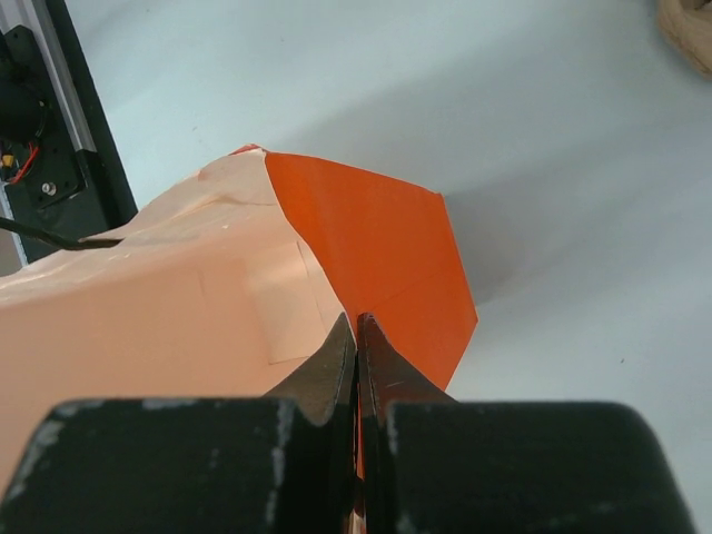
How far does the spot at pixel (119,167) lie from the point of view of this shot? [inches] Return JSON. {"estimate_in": 18.6}
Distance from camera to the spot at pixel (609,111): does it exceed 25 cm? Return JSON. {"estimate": true}
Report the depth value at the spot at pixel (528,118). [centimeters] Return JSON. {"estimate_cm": 36.1}
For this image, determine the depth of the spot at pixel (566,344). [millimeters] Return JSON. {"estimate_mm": 361}
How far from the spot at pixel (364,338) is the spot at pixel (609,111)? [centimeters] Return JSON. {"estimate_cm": 33.6}
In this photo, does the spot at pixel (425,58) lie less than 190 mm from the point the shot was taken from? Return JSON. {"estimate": false}
